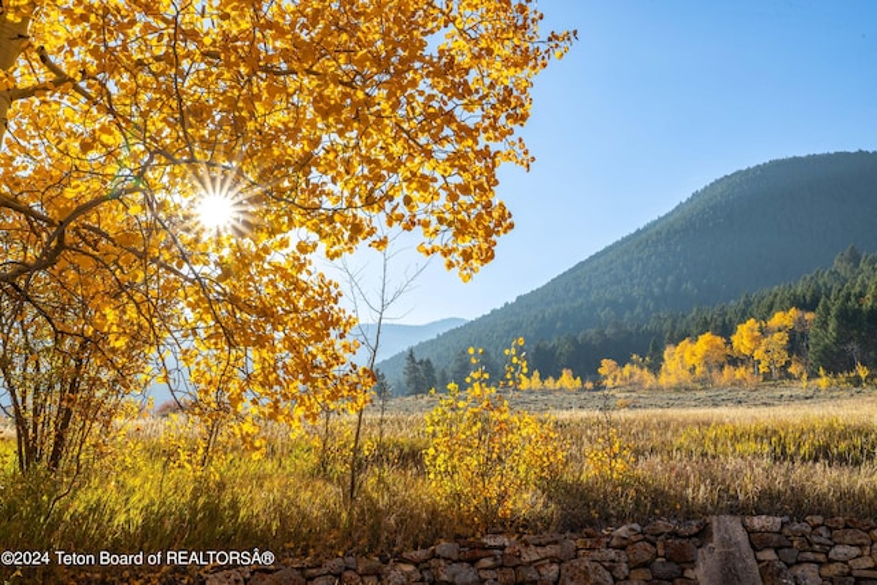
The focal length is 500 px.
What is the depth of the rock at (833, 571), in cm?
589.8
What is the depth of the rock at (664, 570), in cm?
562.9
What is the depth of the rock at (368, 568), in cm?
488.3
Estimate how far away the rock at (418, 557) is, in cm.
507.4
